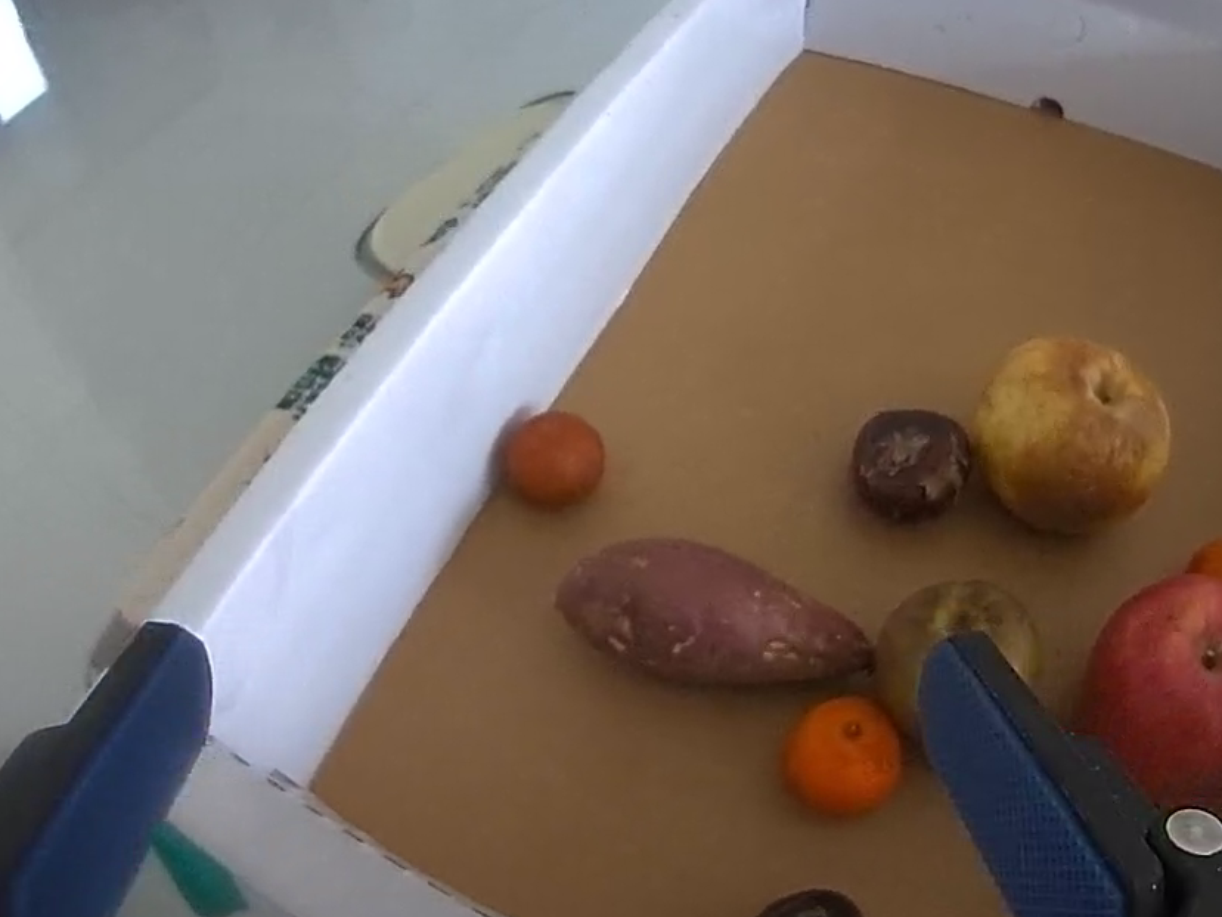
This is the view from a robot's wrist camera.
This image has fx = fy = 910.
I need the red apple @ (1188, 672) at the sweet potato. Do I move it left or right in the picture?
Left.

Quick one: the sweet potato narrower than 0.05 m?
Yes.

